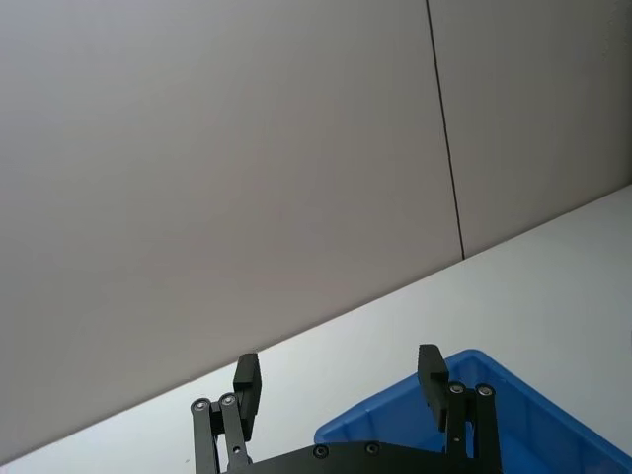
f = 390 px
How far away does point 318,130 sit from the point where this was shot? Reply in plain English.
It's about 53.2 cm away.
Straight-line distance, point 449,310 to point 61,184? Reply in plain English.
It's about 51.3 cm.
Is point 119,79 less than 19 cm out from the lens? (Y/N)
N
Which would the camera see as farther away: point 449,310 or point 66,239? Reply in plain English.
Point 449,310, by depth.
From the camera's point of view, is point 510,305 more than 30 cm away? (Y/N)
Y
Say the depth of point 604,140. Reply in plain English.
That's 73.5 cm.
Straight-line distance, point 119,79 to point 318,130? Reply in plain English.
Looks like 24.6 cm.
